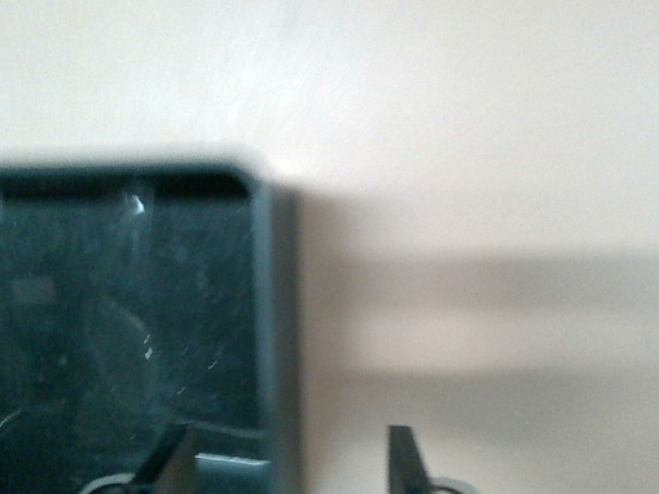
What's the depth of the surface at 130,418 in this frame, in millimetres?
291
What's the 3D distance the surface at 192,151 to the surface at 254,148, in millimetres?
35
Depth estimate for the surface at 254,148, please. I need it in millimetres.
270
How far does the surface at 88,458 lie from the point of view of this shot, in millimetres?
297
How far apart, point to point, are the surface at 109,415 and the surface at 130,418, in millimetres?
13
